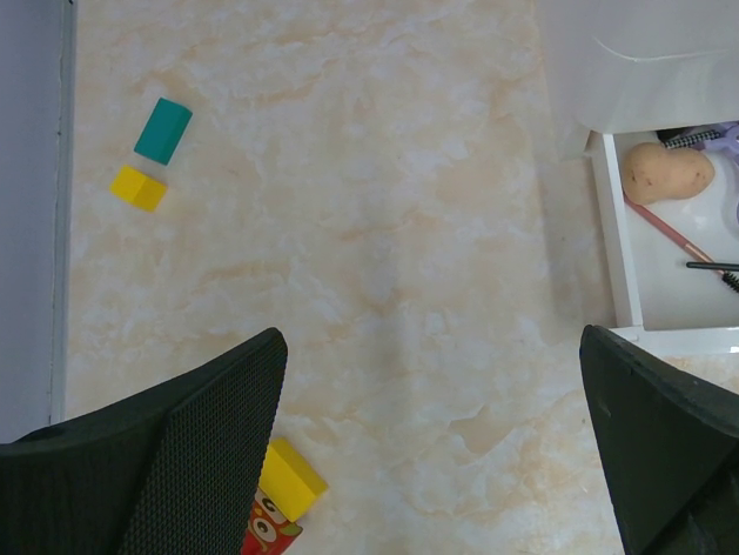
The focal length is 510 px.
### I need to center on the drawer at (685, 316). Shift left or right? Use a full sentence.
To reach the drawer at (685, 316), the hand has to go right.

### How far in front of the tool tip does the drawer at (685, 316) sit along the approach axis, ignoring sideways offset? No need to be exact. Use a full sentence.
The gripper's remaining advance to be level with the drawer at (685, 316) is 11 cm.

